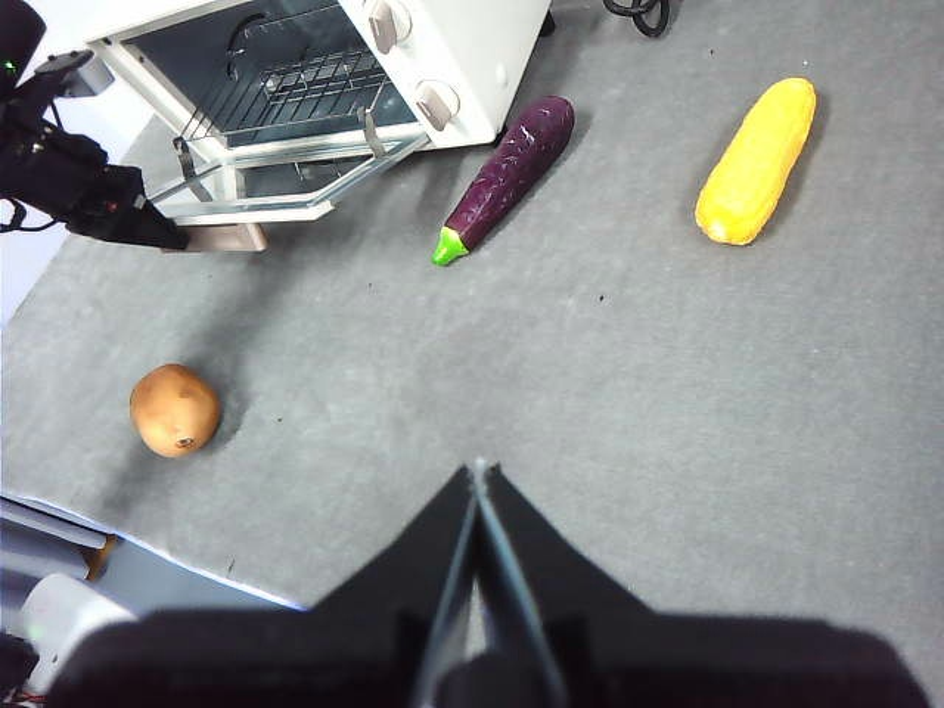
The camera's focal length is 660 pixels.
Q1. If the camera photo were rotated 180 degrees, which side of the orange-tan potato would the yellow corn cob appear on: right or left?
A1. left

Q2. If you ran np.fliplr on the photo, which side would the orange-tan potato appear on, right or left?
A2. right

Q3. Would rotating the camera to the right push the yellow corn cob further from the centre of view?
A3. no

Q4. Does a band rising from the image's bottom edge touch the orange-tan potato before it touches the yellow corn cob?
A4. yes

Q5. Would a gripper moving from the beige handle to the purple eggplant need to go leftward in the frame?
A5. no

